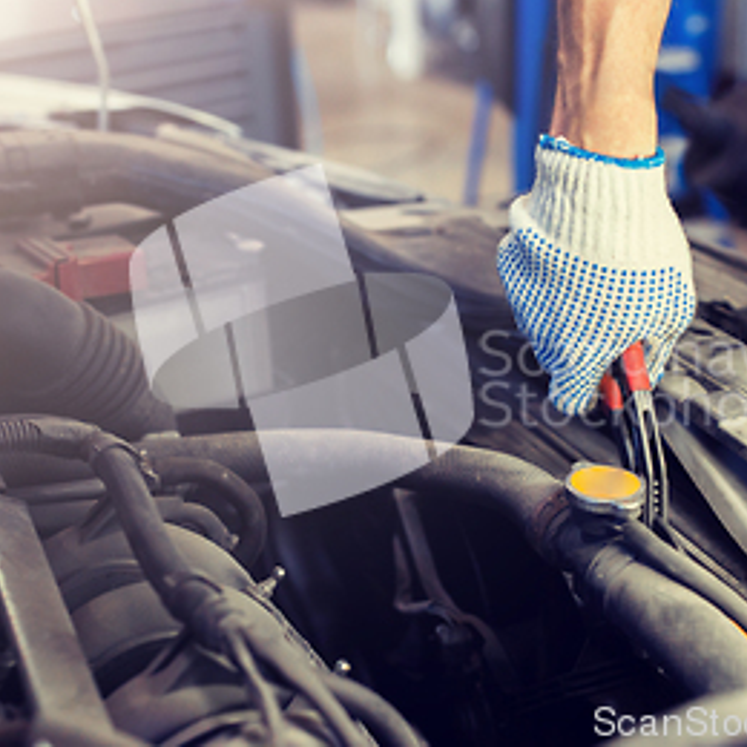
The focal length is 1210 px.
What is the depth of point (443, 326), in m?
0.816
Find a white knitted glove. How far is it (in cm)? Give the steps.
Position in the image: (596, 268)
Edges: (593, 153), (593, 403)
Span in the image = 403 - 153 = 250 px
True span ≈ 14.6 cm
Depth = focal length * true span / span in the image = 1210 * 14.6 / 250 = 70.7 cm
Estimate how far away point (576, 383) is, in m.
0.724
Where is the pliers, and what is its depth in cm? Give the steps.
Position in the image: (639, 432)
Edges: (622, 354), (662, 532)
Span in the image = sqrt((662 - 622)^2 + (532 - 354)^2) = 182 px
True span ≈ 10.2 cm
Depth = focal length * true span / span in the image = 1210 * 10.2 / 182 = 67.8 cm
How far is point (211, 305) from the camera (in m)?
0.837
